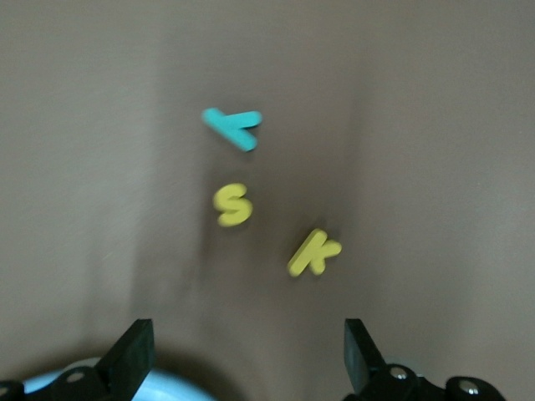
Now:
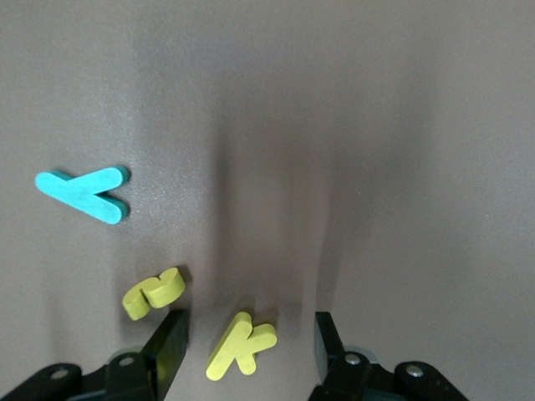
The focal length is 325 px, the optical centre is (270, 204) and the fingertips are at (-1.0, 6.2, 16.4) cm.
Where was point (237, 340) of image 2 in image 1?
[314, 246]
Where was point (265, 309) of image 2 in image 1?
[332, 229]
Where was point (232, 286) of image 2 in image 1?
[314, 208]
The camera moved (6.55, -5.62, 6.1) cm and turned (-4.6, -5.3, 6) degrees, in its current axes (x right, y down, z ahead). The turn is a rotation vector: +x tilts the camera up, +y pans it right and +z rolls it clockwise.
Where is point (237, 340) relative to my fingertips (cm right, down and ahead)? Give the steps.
Match in image 1: (314, 246)
Lens distortion: small
With the camera's turn undone = (314, 246) rotated by (4.6, 5.3, -6) degrees = (348, 214)
Disparity in y = 214 − 340 = -126 px
Pixels from centre = 214 − 204 = 10 px
Depth = (focal length × move down − pixels from centre × move ahead) ÷ disparity = (325 × (-5.62) − 10 × 6.1) ÷ (-126) = (-1826.5 − 61) ÷ (-126) = -1887.5 ÷ (-126) = 15.0 cm
Right of the camera = (x − centre x) × depth ÷ focal length = (237 − 270) × 15.0 ÷ 325 = -1.5 cm
Down from the camera = (y − centre y) × depth ÷ focal length = (340 − 204) × 15.0 ÷ 325 = 6.3 cm
Offset = (right, down, depth) − fingertips = (-1.5, 6.3, 15.0) − (-1.0, 6.2, 16.4) = (-0.5, 0.1, -1.4) cm
Is that point where the fingertips would close? yes
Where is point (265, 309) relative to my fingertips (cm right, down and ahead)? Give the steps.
Match in image 1: (332, 229)
Lens distortion: small
With the camera's turn undone = (332, 229) rotated by (4.6, 5.3, -6) degrees = (365, 195)
Disparity in y = 195 − 309 = -114 px
Pixels from centre = 195 − 204 = -9 px
Depth = (focal length × move down − pixels from centre × move ahead) ÷ disparity = (325 × (-5.62) − (-9) × 6.1) ÷ (-114) = (-1826.5 − (-54.9)) ÷ (-114) = -1771.6 ÷ (-114) = 15.5 cm
Right of the camera = (x − centre x) × depth ÷ focal length = (265 − 270) × 15.5 ÷ 325 = -0.2 cm
Down from the camera = (y − centre y) × depth ÷ focal length = (309 − 204) × 15.5 ÷ 325 = 5.0 cm
Offset = (right, down, depth) − fingertips = (-0.2, 5.0, 15.5) − (-1.0, 6.2, 16.4) = (0.8, -1.2, -0.9) cm
Is that point where the fingertips would close? maybe
